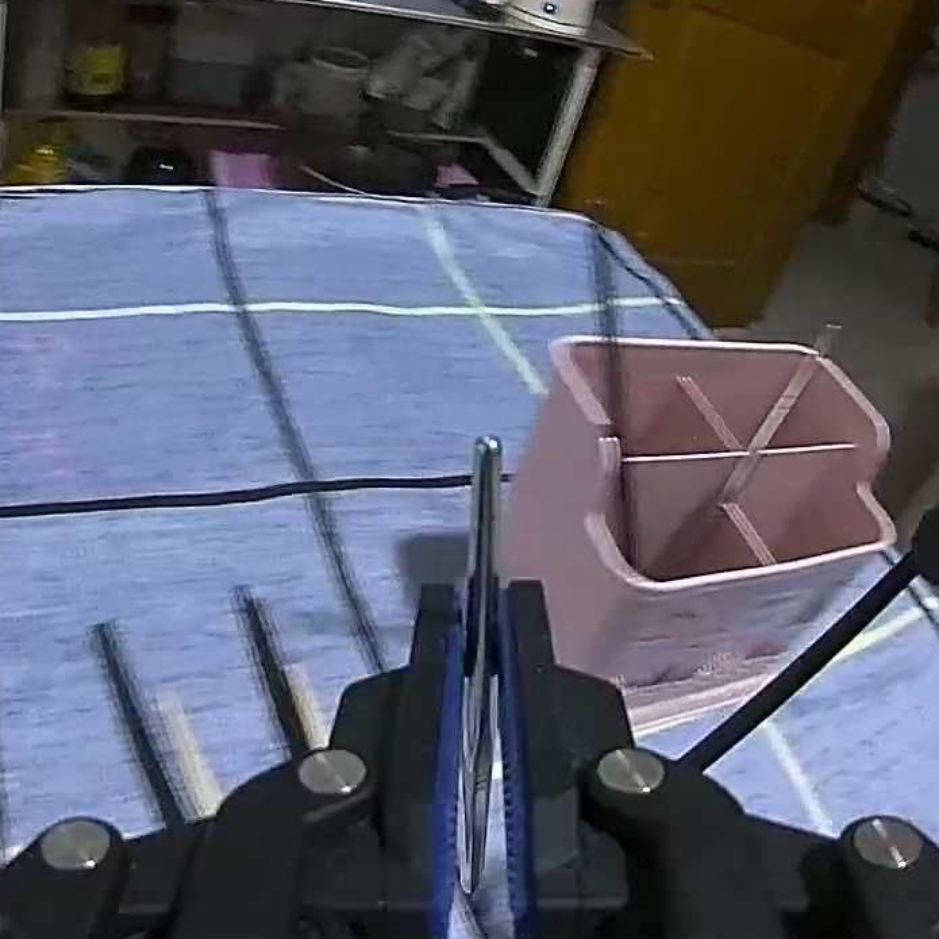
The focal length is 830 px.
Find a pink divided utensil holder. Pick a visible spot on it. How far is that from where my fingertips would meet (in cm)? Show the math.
Where the fingertips would meet: at (472, 609), depth ≈ 13.1 cm
Pink divided utensil holder: at (715, 588), depth ≈ 27.7 cm
Ahead = object depth - fingertip depth = 27.7 - 13.1 = 14.6 cm
Right of the fingertips ≈ 8.5 cm
Down from the fingertips ≈ 3.4 cm
Total distance = √(ahead² + right² + down²) = √(14.6² + 8.5² + 3.4²) = 17.2 cm
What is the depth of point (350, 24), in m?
1.502
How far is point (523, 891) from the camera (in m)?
0.067
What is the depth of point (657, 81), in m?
1.585
